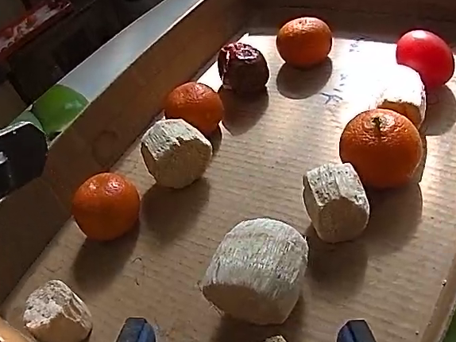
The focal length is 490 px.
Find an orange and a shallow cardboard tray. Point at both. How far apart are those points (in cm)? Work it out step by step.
Orange: at (380, 145), depth ≈ 18.8 cm
Shallow cardboard tray: at (398, 277), depth ≈ 17.8 cm
Difference across the image ≈ 5.2 cm
Depth difference = 18.8 - 17.8 = 1.0 cm
Total distance = √(difference across the image² + depth difference²) = √(5.2² + 1.0²) = 5.3 cm
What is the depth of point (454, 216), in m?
0.189
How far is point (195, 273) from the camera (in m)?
0.207
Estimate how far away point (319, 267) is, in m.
0.191
